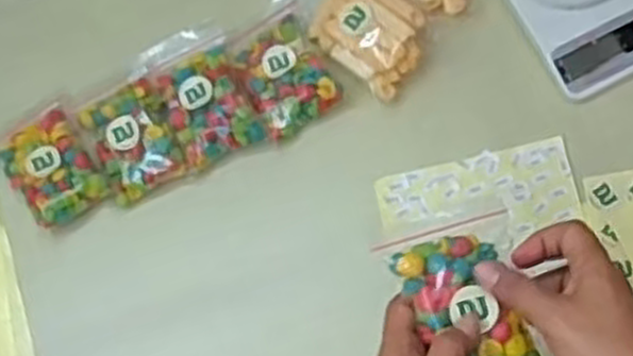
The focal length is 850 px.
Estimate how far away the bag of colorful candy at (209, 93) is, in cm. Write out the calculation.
Edges: (170, 37), (230, 156)
Real size ≈ 11.4 cm
Size in pixels = √((230 − 170)² + (156 − 37)²) = 133 px
Distance from the camera = focal length × real size ÷ size in pixels = 850 × 11.4 ÷ 133 = 72.9 cm
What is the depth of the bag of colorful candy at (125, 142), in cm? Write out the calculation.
Edges: (110, 92), (156, 191)
Real size ≈ 9.3 cm
Size in pixels = √((156 − 110)² + (191 − 92)²) = 109 px
Distance from the camera = focal length × real size ÷ size in pixels = 850 × 9.3 ÷ 109 = 72.5 cm
